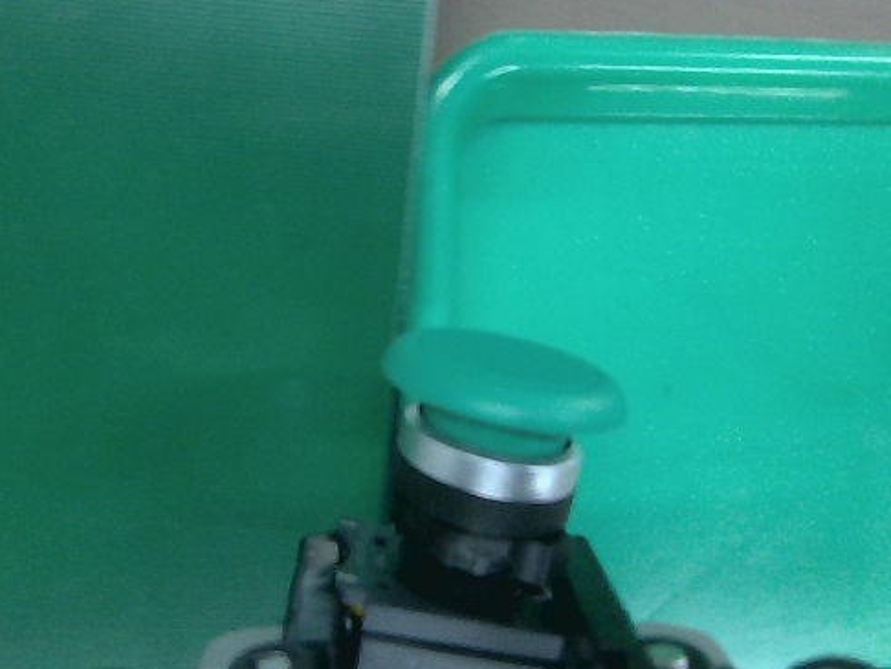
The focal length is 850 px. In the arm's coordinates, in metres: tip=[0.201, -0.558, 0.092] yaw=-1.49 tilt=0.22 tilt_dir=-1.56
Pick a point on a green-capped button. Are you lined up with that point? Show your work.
Green-capped button: at (510, 398)
Going straight down, the gripper lands at: (444, 587)
Offset right in the picture ≈ 0.010 m
Offset up in the picture ≈ 0.037 m
Picture right, in the arm's axes = (cos(yaw), sin(yaw)) = (cos(-1.49), sin(-1.49)) = (0.081, -0.997)
Picture up, in the arm's axes = (-sin(yaw), cos(yaw)) = (0.997, 0.081)
Move = offset right × picture right + offset up × picture up = 0.010 × (0.081, -0.997) + 0.037 × (0.997, 0.081) = (0.038, -0.007) m
Goal = tip + move = (0.201, -0.558) + (0.038, -0.007) = (0.239, -0.565) m
Distance to move = √(0.038² + (-0.007)²) = 0.039 m
Lined up (within 0.02 m)? 0.039 ≥ 0.02, so no
